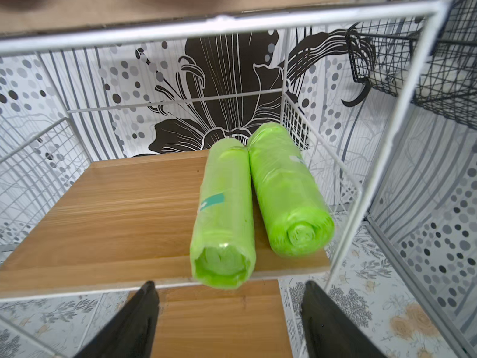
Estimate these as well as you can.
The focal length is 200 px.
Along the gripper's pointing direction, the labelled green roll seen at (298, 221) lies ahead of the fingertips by 5 cm.
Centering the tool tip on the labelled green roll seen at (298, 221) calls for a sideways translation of 5 cm to the right.
